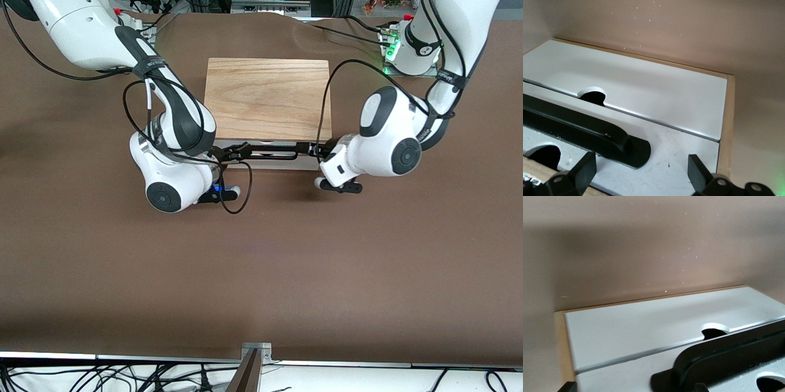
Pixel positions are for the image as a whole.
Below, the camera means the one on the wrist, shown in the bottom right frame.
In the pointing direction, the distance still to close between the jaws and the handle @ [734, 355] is 3.1 cm.
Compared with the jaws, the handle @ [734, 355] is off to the right.
